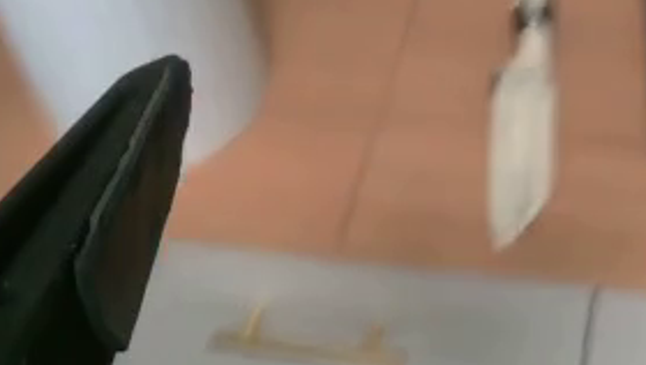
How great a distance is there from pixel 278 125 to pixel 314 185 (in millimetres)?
65

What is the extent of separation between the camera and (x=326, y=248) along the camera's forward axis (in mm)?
484

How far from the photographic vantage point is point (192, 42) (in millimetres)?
466

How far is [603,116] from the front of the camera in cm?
50.7

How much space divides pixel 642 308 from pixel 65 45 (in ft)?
1.300

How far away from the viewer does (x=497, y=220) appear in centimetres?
46.5

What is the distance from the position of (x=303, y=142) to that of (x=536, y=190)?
0.170 meters

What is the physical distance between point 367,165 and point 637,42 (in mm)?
234

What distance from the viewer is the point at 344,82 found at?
57.9 centimetres

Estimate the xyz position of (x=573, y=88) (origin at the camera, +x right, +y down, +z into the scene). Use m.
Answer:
(0.183, -0.067, 0.528)

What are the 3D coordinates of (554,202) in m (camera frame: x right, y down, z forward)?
(0.149, 0.013, 0.471)

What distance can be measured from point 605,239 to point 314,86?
0.247 m

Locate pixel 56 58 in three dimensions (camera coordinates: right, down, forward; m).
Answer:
(-0.151, -0.072, 0.450)

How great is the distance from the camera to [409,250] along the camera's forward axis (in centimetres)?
47.1

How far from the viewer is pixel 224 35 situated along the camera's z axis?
0.492 m

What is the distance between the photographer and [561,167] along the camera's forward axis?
1.597 ft

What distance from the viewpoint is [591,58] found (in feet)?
1.786

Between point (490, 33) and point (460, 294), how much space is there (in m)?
0.208
